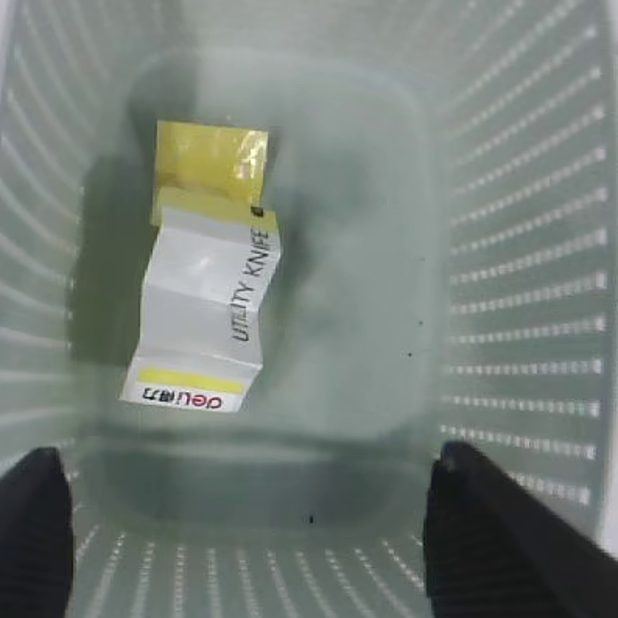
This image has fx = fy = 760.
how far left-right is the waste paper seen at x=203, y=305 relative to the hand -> 1.1cm to the left
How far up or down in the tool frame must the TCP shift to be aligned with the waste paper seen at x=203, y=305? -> 2.1cm down
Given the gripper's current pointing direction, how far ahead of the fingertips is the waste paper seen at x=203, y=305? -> Approximately 10.9cm
